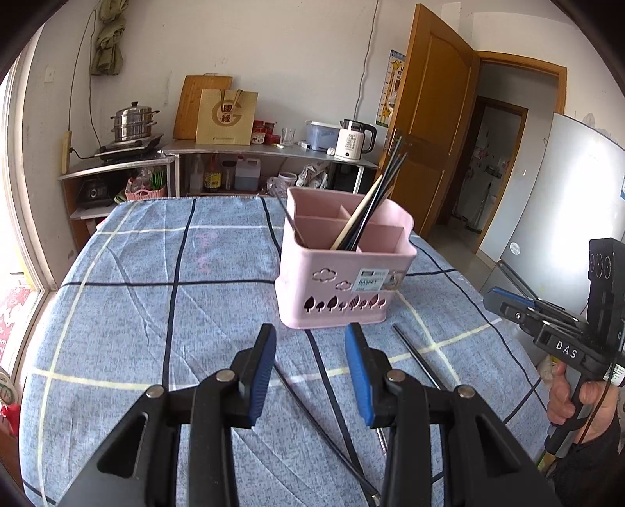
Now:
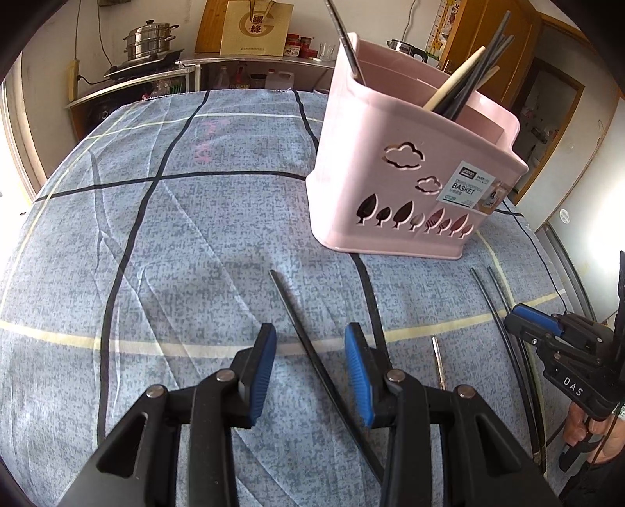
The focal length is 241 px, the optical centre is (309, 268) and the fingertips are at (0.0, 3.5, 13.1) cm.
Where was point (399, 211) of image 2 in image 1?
[329, 302]
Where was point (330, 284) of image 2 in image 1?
[293, 348]
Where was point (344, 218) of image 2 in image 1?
[298, 310]
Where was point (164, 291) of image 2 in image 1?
[200, 357]
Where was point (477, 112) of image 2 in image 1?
[378, 225]
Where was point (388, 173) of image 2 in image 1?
[317, 285]
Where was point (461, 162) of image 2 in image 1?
[361, 269]
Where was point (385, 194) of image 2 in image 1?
[318, 295]
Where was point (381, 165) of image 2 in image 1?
[312, 282]
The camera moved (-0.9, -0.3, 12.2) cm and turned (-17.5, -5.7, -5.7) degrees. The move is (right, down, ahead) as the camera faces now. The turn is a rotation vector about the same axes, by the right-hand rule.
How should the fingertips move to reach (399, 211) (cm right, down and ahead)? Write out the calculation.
In image 1: (329, 302)
Lens distortion: too large to triangulate
Depth by eye ~ 15.0 cm
Right of the camera ~ 6.1 cm
Down from the camera ~ -3.8 cm
From the fingertips = (right, down, depth) - fingertips = (6.1, -3.8, 15.0) - (0.0, 3.5, 13.1) = (6.1, -7.3, 1.9) cm
Between the fingers? no
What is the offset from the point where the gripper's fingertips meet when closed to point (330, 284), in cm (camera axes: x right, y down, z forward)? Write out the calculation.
In image 1: (293, 348)
Lens distortion: small
Corrected for the turn = (293, 348) rotated by (17.5, 5.7, 5.7) degrees = (313, 271)
Shift in x = 313 - 330 = -17 px
Pixels from centre = 313 - 309 = 4 px
Depth = (focal length * move right - pixels from centre * move ahead) / shift = (241 * (-0.9) - 4 * 12.2) / (-17) = (-216.9 - 48.8) / (-17) = -265.7 / (-17) = 15.6 cm
Right of the camera = (x - centre x) * depth / focal length = (330 - 309) * 15.6 / 241 = 1.4 cm
Down from the camera = (y - centre y) * depth / focal length = (284 - 268) * 15.6 / 241 = 1.0 cm
From the fingertips = (right, down, depth) - fingertips = (1.4, 1.0, 15.6) - (0.0, 3.5, 13.1) = (1.4, -2.5, 2.5) cm
Between the fingers? no
